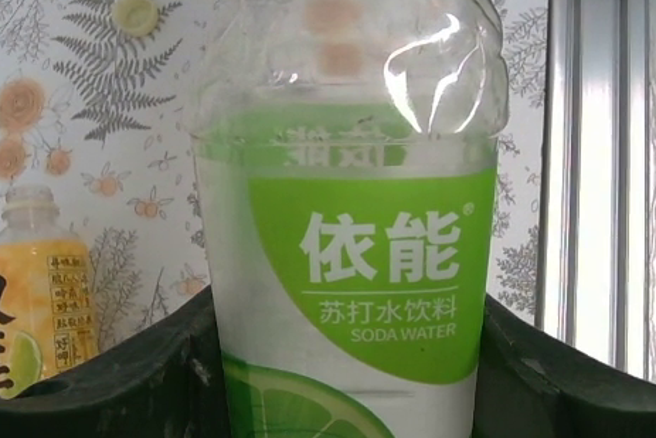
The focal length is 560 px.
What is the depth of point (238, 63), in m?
0.086
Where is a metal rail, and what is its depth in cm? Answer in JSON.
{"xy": [648, 129], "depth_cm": 34.8}
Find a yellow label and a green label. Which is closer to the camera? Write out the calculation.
Yellow label: pixel (31, 313), depth ≈ 31.1 cm
Green label: pixel (386, 264), depth ≈ 8.9 cm
Depths: 8.9 < 31.1
Closer to the camera: green label
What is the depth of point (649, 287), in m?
0.331
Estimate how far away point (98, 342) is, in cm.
36.5
